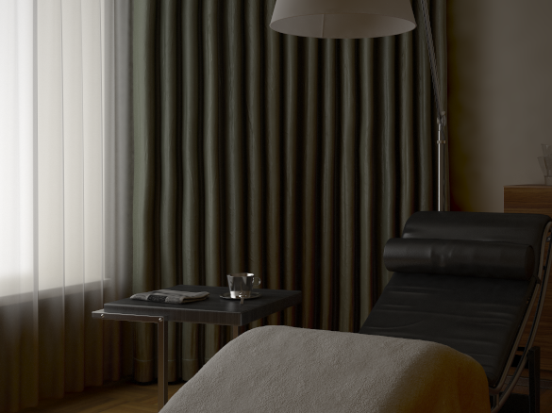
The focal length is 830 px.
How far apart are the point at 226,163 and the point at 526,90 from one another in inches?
60.3

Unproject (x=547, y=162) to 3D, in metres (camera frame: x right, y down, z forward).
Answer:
(1.23, -0.20, 3.67)

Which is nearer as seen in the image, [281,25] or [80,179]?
[281,25]

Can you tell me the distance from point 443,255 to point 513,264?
0.27 m

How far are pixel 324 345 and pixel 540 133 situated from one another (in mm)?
2259

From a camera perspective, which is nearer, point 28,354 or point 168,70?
point 28,354

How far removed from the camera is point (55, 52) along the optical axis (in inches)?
136

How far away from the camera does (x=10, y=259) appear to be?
3302 millimetres

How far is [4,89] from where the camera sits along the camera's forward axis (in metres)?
3.28

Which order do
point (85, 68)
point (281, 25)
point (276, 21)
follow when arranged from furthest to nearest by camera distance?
point (85, 68) → point (281, 25) → point (276, 21)

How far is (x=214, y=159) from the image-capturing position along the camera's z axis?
380 cm

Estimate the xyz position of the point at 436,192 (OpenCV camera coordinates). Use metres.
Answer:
(0.80, -0.07, 4.09)

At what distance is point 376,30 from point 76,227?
160cm

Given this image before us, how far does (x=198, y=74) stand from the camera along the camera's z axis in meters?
3.86

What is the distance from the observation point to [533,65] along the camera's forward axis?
159 inches

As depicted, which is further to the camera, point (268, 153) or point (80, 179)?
point (268, 153)

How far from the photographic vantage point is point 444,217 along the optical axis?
329 centimetres

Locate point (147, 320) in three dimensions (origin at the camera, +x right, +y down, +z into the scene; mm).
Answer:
(-416, 369, 2785)

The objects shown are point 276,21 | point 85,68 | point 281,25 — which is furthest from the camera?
point 85,68

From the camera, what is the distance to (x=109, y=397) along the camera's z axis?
3657mm

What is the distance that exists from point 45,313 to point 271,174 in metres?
1.15

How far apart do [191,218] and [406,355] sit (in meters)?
1.87

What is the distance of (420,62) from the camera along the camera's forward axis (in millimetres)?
4041
